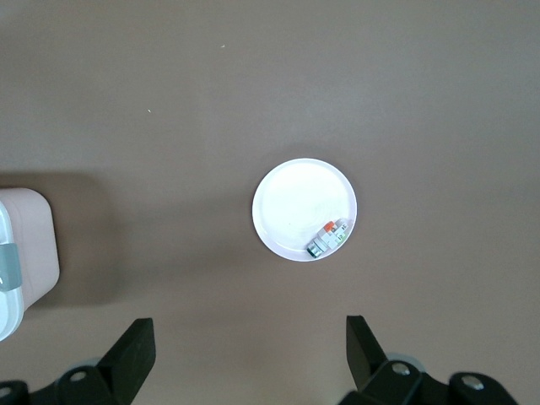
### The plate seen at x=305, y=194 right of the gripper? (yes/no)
yes

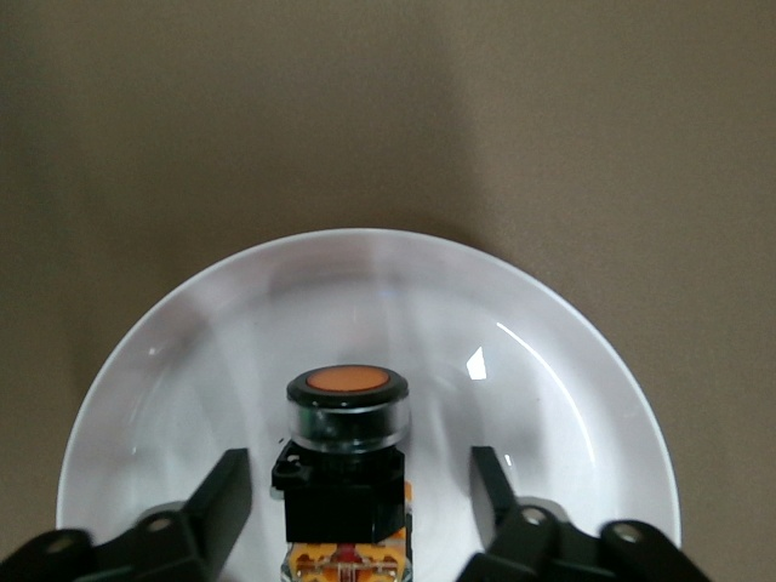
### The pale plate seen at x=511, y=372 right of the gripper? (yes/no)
yes

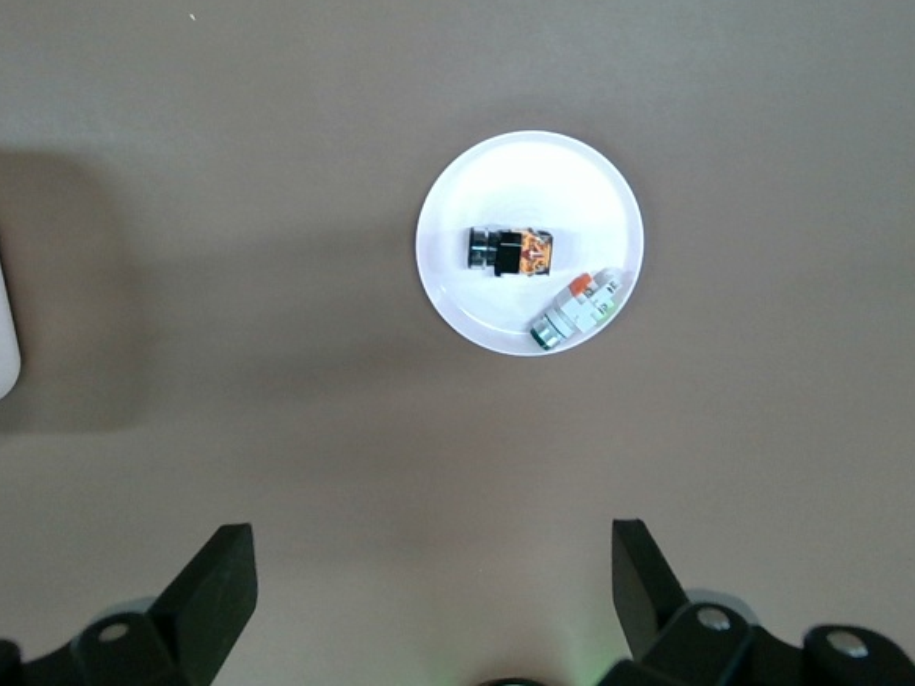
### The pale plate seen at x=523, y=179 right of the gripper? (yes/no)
yes

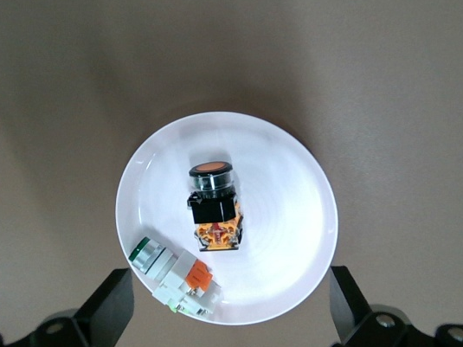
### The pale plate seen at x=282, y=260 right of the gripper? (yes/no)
yes

